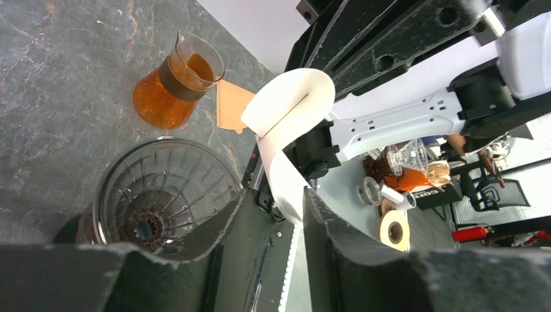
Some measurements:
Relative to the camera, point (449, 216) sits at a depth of 368.8 centimeters.
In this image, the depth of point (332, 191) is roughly 68.9 centimeters.
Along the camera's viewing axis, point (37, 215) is 29.3 centimeters out.
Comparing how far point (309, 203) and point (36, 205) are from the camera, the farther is point (36, 205).
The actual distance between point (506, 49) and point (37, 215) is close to 52.8 centimeters.
